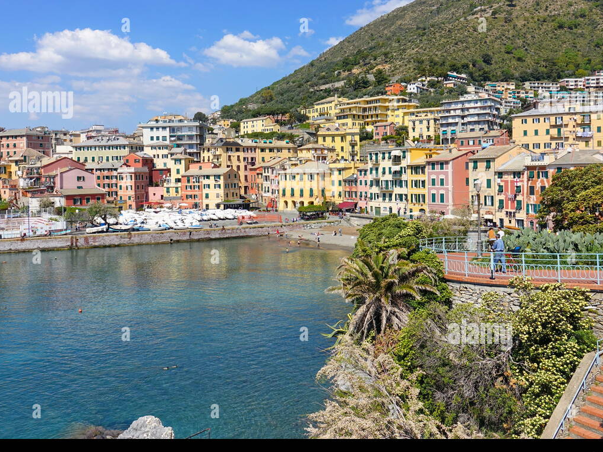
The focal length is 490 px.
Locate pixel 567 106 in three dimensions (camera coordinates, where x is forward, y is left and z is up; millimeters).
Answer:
(67911, -37367, 16884)

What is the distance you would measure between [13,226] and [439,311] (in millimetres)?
73398

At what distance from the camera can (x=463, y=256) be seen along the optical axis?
63.6 ft

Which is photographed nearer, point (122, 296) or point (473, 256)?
point (473, 256)

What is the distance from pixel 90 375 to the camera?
22.9 m

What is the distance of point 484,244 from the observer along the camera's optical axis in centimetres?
2321

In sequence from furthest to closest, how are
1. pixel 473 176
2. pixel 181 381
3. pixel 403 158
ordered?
pixel 403 158, pixel 473 176, pixel 181 381

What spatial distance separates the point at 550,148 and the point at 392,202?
22.1 metres

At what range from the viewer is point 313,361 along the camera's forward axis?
23234 millimetres

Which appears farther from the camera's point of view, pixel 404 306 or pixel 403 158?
pixel 403 158

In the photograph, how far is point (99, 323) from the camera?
31104 mm

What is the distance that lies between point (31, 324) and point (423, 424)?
91.0 feet

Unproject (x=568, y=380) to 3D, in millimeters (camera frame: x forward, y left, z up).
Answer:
(11766, -6369, -3681)

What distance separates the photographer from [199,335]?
1098 inches

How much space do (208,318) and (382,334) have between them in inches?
610

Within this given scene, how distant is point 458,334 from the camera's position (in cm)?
1457

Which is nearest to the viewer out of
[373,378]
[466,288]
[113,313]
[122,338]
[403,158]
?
[373,378]

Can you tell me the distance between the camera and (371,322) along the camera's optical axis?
19827 mm

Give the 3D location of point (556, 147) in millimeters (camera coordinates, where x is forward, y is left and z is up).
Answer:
(65535, -34494, 10698)

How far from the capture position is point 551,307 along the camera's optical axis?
40.7 ft

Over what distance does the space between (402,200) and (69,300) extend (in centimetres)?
4325

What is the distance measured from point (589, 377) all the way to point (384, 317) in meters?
8.61

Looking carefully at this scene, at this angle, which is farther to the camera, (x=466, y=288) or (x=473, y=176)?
(x=473, y=176)
